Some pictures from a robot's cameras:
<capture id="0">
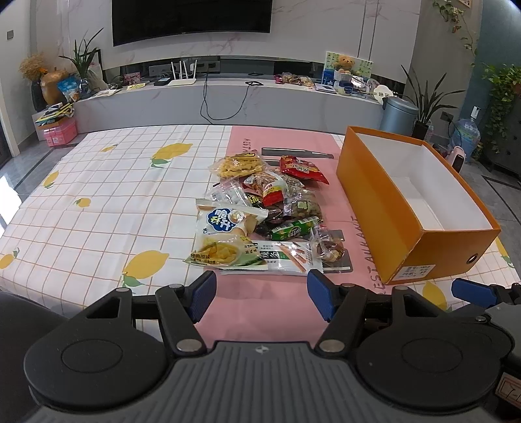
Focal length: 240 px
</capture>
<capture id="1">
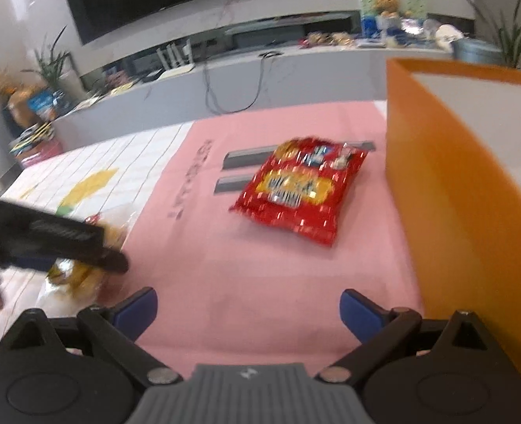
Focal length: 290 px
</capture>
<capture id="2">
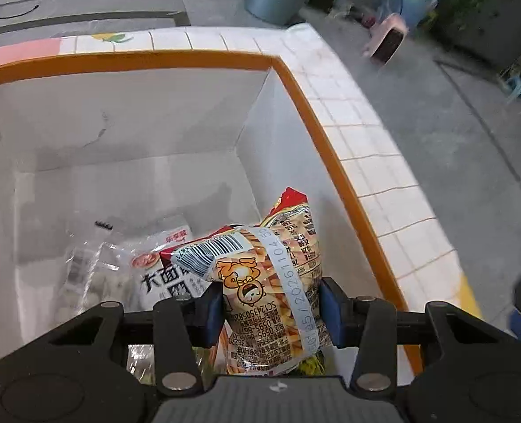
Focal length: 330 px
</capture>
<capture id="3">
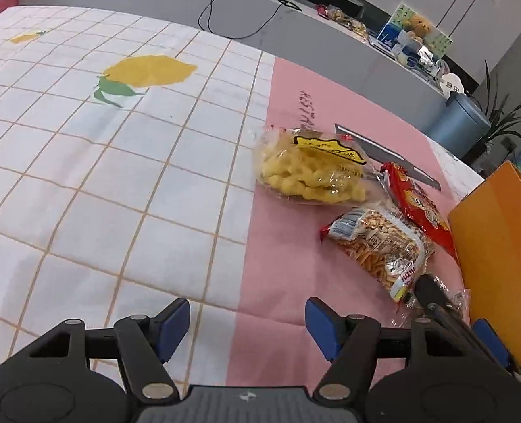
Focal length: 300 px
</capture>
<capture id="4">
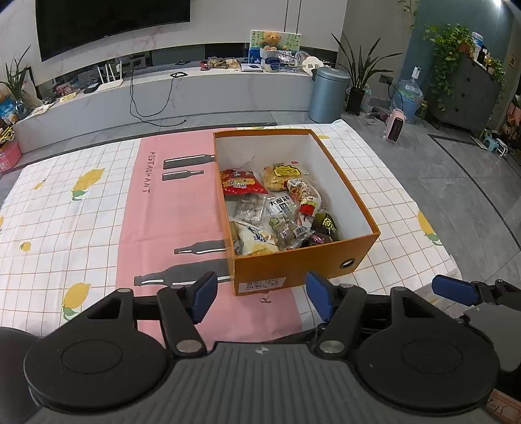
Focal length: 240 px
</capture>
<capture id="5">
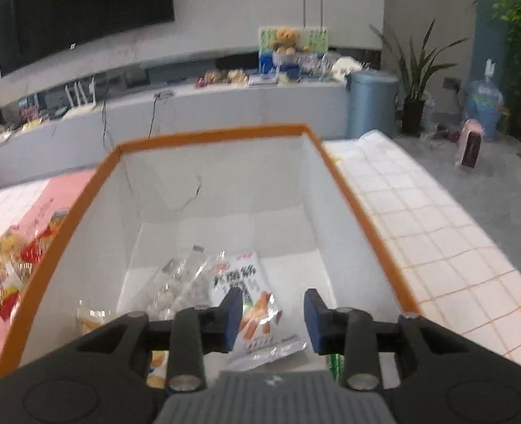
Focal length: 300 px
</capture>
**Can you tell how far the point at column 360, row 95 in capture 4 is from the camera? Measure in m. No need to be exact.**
I'd say 1.66 metres.

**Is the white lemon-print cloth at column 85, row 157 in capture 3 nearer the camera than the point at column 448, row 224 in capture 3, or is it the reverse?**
It's the white lemon-print cloth at column 85, row 157 in capture 3.

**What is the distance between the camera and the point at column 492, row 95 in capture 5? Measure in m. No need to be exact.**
It's 1.42 metres away.

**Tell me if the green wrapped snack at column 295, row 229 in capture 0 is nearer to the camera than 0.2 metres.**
No

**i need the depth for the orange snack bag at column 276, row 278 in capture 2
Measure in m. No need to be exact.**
I'd say 0.13 metres.

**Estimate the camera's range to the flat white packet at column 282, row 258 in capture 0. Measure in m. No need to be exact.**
Its depth is about 0.33 metres.

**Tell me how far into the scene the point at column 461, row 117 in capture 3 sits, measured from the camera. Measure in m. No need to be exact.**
Somewhere near 1.19 metres.

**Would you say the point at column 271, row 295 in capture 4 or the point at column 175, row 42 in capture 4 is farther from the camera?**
the point at column 175, row 42 in capture 4

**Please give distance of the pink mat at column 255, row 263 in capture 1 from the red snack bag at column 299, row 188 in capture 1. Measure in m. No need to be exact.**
Close to 0.07 metres.

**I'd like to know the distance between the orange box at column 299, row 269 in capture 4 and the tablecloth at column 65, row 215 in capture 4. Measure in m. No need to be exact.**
About 0.51 metres, straight-line.

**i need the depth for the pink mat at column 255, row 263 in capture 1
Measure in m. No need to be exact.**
Roughly 0.21 metres from the viewpoint.

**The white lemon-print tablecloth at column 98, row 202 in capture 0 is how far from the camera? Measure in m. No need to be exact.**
I'd say 0.40 metres.

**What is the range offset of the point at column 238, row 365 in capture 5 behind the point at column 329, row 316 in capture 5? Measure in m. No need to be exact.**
Approximately 0.11 metres.

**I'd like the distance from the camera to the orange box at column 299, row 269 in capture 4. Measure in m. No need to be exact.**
It's about 0.33 metres away.

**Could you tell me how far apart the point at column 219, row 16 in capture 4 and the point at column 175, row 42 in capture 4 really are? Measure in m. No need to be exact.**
They're about 0.36 metres apart.

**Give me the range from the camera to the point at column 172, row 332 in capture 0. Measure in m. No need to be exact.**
0.07 metres from the camera.

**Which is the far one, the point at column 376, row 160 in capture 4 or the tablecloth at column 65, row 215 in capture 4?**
the point at column 376, row 160 in capture 4

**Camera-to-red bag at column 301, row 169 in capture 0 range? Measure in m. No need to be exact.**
I'd estimate 0.45 metres.

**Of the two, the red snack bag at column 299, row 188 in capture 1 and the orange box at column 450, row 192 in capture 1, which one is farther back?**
The red snack bag is deeper.

